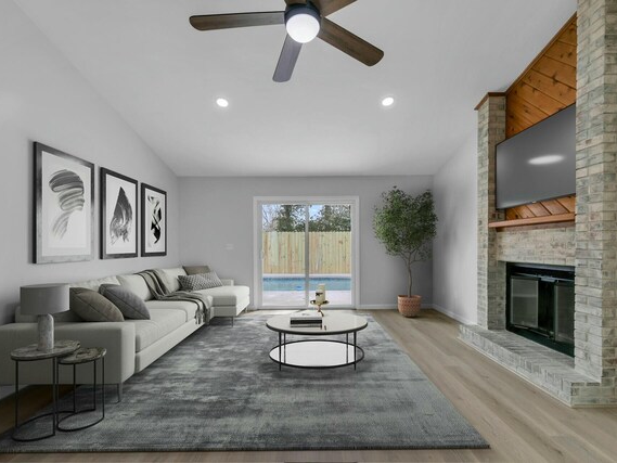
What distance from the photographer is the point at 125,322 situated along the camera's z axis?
3.11 meters

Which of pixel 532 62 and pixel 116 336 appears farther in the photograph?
pixel 532 62

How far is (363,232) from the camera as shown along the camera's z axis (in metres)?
6.83

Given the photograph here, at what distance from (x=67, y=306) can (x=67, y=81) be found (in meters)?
2.39

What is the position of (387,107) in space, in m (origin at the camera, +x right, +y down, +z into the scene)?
(0.98, -1.53, 4.83)

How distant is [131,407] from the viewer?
2.78 m

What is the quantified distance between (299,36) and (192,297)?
350 cm

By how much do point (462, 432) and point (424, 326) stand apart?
311 centimetres

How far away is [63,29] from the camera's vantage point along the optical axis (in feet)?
11.4

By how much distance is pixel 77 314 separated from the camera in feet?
10.3

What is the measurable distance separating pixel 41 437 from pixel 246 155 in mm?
4469

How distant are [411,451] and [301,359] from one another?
1734 millimetres

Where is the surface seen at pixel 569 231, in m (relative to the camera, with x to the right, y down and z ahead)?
(2.23, 0.00, 3.36)

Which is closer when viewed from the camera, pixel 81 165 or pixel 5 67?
pixel 5 67

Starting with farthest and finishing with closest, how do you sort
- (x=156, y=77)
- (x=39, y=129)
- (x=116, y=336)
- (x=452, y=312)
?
(x=452, y=312)
(x=156, y=77)
(x=39, y=129)
(x=116, y=336)

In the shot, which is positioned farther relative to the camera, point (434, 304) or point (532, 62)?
point (434, 304)

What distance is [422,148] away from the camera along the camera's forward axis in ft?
19.2

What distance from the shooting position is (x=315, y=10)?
231 centimetres

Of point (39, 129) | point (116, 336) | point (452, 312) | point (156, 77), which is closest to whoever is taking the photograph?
point (116, 336)

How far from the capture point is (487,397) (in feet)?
9.78

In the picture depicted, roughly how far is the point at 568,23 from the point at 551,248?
6.55ft

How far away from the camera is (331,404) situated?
9.15ft

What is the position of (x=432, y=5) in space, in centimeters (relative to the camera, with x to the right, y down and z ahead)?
(105, -191, 332)
